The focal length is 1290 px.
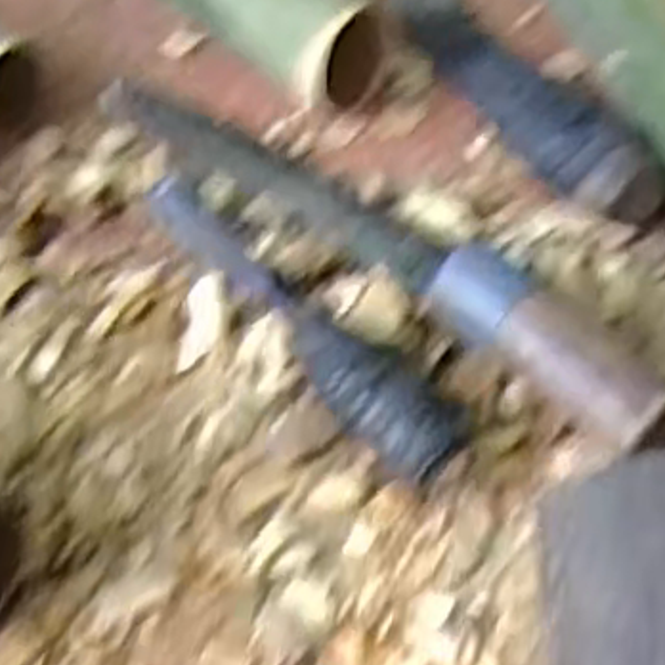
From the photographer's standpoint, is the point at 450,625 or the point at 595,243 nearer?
the point at 450,625

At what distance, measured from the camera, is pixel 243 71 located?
61.8 cm

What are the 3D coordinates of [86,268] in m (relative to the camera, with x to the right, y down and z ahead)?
(-0.108, -0.028, 0.560)

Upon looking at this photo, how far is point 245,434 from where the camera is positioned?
1.715 ft

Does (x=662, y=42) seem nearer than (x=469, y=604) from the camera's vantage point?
No

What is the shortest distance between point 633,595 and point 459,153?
27.2 cm

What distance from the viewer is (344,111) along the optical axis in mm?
611

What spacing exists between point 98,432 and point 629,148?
25.1 centimetres

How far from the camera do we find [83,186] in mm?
598

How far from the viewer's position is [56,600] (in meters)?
0.475

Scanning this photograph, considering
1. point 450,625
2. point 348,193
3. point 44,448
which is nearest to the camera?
point 450,625

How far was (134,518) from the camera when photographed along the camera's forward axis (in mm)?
505

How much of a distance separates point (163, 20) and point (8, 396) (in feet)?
0.732

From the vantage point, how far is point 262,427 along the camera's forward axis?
0.525 meters

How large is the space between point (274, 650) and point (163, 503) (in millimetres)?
73

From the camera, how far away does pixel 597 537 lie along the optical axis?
38.1cm

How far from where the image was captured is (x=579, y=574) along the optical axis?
37.9 centimetres

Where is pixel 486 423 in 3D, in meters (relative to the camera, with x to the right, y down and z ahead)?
(0.062, 0.036, 0.523)

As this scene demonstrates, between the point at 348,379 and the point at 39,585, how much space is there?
13.8 cm

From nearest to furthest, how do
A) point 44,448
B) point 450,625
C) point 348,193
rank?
point 450,625, point 44,448, point 348,193

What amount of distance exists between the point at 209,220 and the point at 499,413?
6.14 inches

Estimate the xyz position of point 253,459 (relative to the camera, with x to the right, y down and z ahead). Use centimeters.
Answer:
(-3.2, 5.0, 51.6)

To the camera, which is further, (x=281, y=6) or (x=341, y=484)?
(x=281, y=6)
